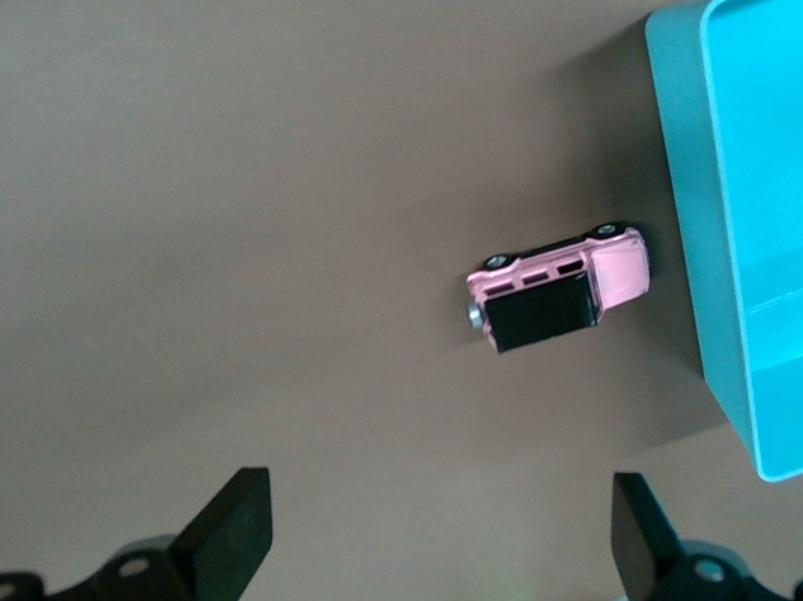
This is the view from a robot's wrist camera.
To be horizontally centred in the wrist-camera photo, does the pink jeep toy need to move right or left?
left
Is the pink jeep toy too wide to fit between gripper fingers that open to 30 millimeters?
Yep
